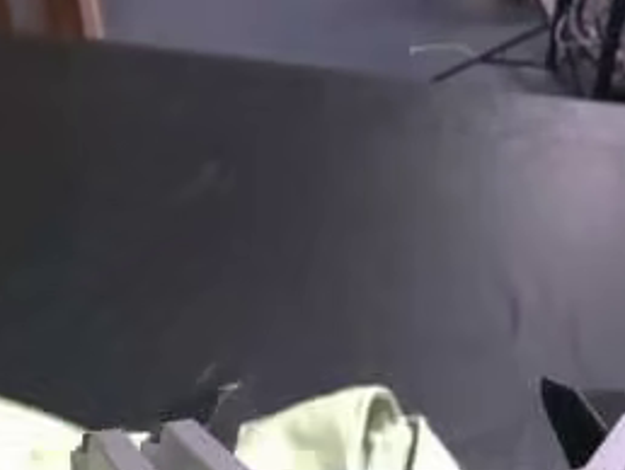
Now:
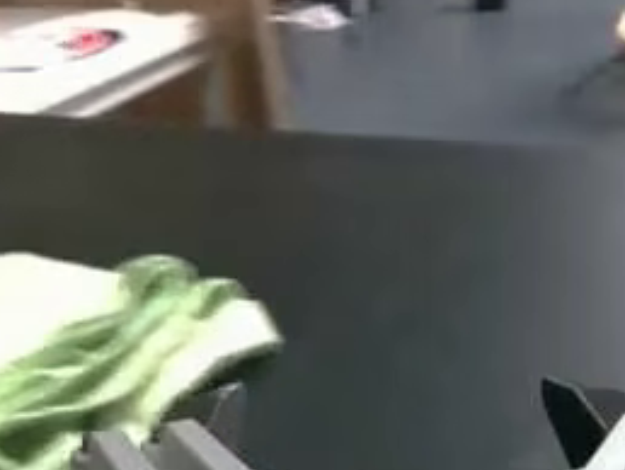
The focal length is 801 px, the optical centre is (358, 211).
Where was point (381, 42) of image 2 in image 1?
out of view
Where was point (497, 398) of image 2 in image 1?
[190, 367]
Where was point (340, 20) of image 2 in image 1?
out of view
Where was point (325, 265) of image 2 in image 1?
[46, 203]
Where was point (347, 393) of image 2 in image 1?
[27, 362]
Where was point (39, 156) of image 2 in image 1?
out of view
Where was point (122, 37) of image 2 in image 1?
out of view
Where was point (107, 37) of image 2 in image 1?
out of view
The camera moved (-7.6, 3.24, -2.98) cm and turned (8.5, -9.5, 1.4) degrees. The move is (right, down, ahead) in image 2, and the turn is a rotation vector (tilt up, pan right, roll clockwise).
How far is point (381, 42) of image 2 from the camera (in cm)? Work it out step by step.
Same point in image 1: out of view, so can't triangulate
Estimated depth ~ 446.6 cm
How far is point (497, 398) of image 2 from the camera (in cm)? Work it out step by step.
Same point in image 1: (190, 367)
Lens distortion: small
Without the rotation = (190, 367) rotated by (-8.5, 9.5, -1.4) degrees = (327, 493)
Disparity in x = 327 - 497 = -170 px
Pixels from centre = 327 - 358 = -31 px
Depth = (focal length * move right - pixels from centre * move ahead) / disparity = (801 * (-7.6) - (-31) * (-2.98)) / (-170) = (-6087.6 - 92.38) / (-170) = -6179.98 / (-170) = 36.4 cm
